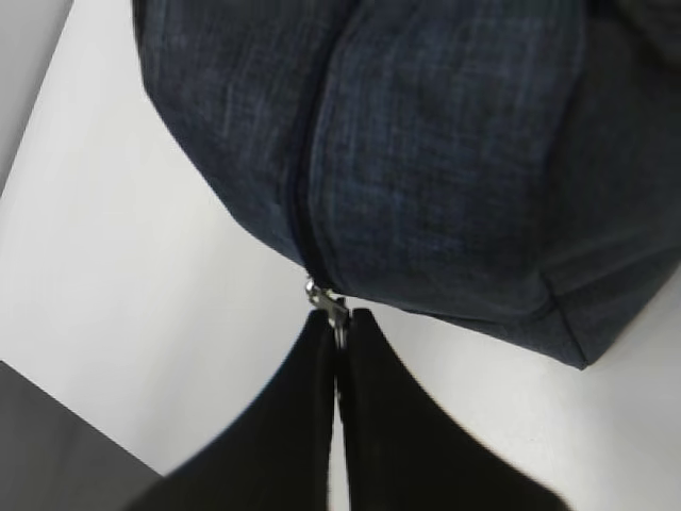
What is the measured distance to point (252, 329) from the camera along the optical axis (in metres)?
0.28

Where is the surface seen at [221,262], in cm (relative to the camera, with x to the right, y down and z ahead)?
(-7.1, 1.5, 30.5)

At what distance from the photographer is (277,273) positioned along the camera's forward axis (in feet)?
0.91

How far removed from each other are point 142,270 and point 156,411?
9.5 cm

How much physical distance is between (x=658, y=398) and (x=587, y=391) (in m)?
0.02

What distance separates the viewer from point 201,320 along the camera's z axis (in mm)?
303

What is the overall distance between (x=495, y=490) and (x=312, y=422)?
27 millimetres

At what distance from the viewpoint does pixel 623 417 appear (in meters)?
0.17

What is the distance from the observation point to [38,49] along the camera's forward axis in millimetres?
582

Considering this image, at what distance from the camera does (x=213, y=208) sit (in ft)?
1.06

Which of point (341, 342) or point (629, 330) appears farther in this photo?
point (629, 330)

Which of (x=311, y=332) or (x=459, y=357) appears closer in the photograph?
(x=311, y=332)

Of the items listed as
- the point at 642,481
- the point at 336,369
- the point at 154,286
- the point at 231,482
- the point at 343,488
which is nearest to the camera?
the point at 231,482

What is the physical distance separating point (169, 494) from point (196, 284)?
26.6 centimetres

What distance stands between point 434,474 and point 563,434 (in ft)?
0.47

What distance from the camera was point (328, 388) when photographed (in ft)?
0.29

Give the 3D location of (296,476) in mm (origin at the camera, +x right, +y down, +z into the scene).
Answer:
(-5, 28, 61)

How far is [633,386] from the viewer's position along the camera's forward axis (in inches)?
6.81

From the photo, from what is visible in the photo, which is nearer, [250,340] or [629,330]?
[629,330]

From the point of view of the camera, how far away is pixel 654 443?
0.544ft

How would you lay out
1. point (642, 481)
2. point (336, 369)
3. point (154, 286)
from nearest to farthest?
point (336, 369), point (642, 481), point (154, 286)

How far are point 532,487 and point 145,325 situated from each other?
1.029ft

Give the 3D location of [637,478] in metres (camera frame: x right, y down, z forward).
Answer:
(0.093, 0.076, 0.166)
